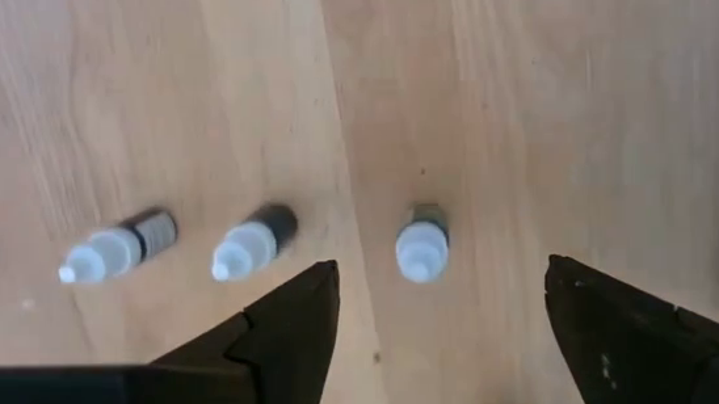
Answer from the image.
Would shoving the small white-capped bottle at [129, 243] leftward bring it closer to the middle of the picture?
no
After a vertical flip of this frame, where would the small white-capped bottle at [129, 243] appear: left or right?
left
